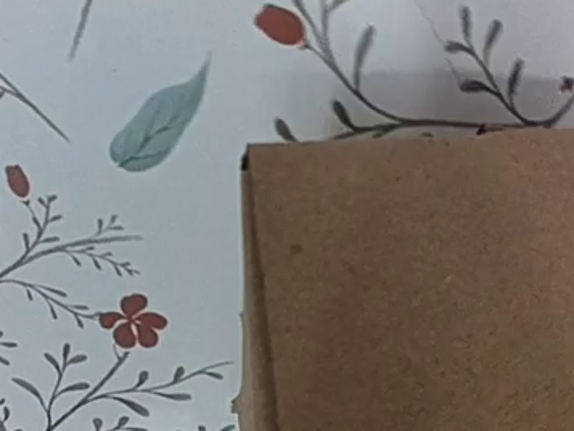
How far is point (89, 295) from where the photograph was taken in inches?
5.35

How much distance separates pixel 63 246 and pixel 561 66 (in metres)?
0.128

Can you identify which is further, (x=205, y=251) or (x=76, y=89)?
(x=205, y=251)

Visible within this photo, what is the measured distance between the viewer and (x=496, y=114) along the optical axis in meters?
0.120

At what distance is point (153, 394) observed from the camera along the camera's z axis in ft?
0.515

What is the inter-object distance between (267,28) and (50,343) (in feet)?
0.344

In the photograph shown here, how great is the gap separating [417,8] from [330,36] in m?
0.019

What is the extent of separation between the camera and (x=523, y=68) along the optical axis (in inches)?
4.51

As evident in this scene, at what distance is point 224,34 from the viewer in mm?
106

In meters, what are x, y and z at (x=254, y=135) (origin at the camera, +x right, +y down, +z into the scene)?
(-0.007, -0.017, 0.117)

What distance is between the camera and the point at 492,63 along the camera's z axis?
11.4 centimetres

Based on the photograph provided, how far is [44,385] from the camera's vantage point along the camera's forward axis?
0.502 ft

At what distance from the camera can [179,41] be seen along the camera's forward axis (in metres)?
0.106

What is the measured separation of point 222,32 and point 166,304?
7.1 cm

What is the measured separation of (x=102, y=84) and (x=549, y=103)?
10.2cm

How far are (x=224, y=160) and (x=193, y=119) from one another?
0.038ft

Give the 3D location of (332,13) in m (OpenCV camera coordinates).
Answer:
(0.009, -0.041, 0.105)

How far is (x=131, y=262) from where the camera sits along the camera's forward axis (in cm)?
13.2

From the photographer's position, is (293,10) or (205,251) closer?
(293,10)

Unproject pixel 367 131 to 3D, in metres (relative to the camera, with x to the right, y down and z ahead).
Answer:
(0.018, -0.018, 0.119)
